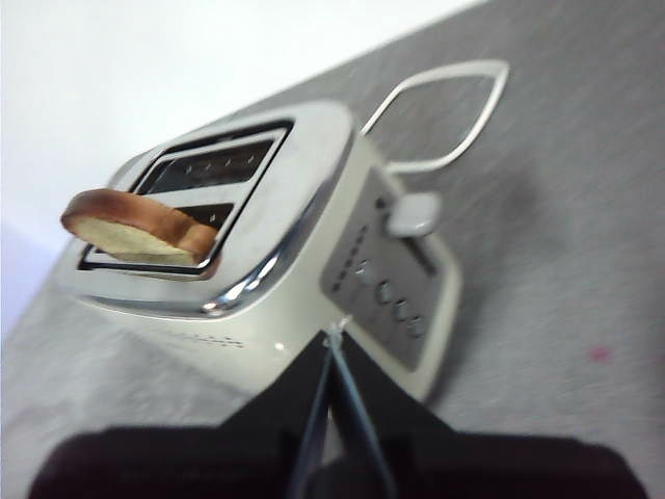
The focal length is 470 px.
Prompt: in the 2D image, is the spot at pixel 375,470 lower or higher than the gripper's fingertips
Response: Lower

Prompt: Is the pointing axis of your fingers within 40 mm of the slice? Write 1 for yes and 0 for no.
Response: 0

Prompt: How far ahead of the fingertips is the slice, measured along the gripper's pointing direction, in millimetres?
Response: 95 mm

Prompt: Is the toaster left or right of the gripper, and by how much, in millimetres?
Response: Left 8 mm

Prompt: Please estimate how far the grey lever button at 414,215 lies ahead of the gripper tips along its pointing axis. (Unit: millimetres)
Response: 130 mm

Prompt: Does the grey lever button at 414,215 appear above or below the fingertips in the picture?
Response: Above

